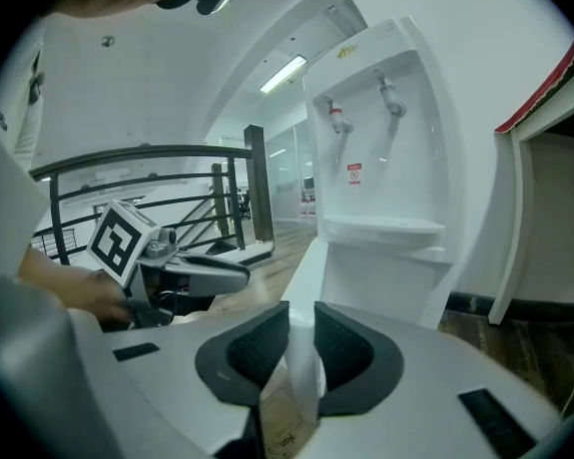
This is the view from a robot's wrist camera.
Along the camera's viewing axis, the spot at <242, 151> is 1.3 m out.
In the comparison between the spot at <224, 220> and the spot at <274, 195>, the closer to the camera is the spot at <224, 220>.
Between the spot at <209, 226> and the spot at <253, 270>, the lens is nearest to the spot at <253, 270>.
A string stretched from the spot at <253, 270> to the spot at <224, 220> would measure 1.7 m.
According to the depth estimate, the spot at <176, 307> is 0.2 m from the camera.
